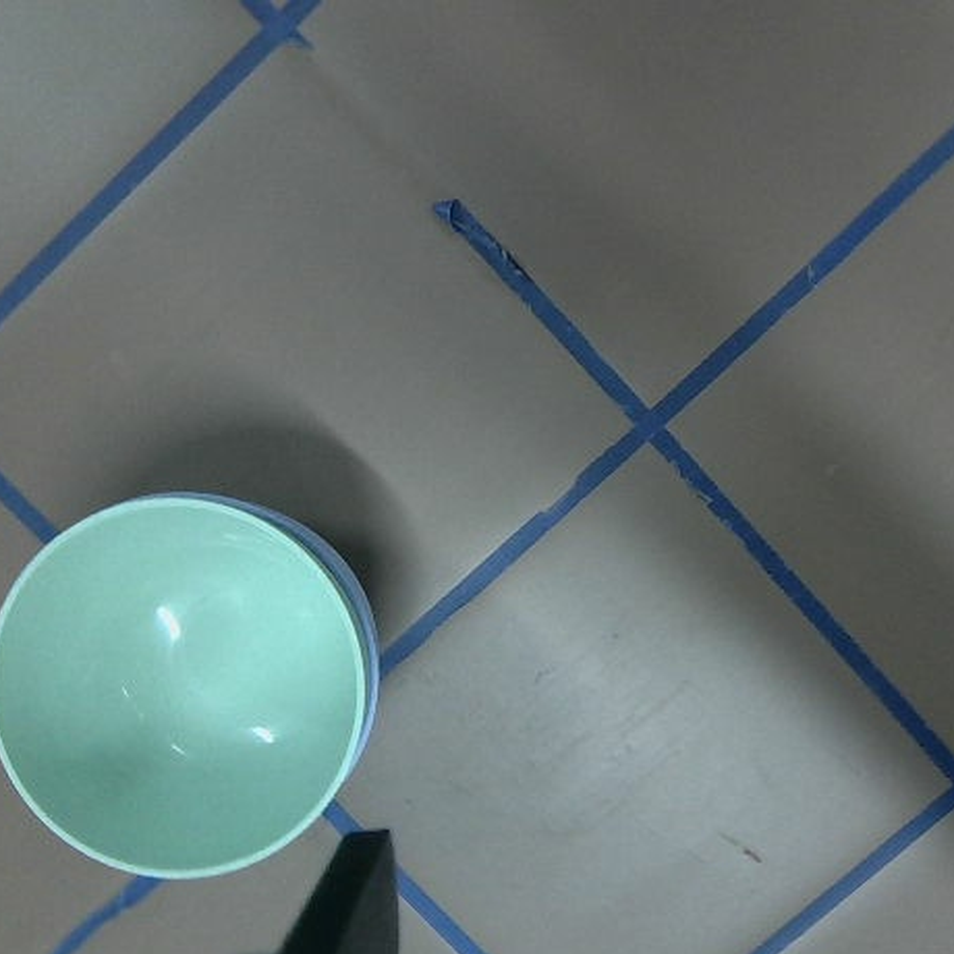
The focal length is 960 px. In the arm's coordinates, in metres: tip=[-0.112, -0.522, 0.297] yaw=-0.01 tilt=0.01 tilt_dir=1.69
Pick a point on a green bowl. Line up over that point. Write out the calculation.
Green bowl: pixel (179, 654)
Spot straight below the gripper: (638, 556)
Offset right in the image ≈ -0.215 m
Offset up in the image ≈ -0.040 m
Image right, in the arm's axes = (cos(yaw), sin(yaw)) = (cos(-0.01), sin(-0.01)) = (1.000, -0.010)
Image up, in the arm's axes = (-sin(yaw), cos(yaw)) = (0.010, 1.000)
Move = offset right × image right + offset up × image up = -0.215 × (1.000, -0.010) + (-0.040) × (0.010, 1.000) = (-0.215, -0.038) m
New position = tip + move = (-0.112, -0.522) + (-0.215, -0.038) = (-0.327, -0.560) m
Length of the move = √((-0.215)² + (-0.038)²) = 0.218 m
Lined up before the move (within 0.02 m)? 0.218 ≥ 0.02, so no
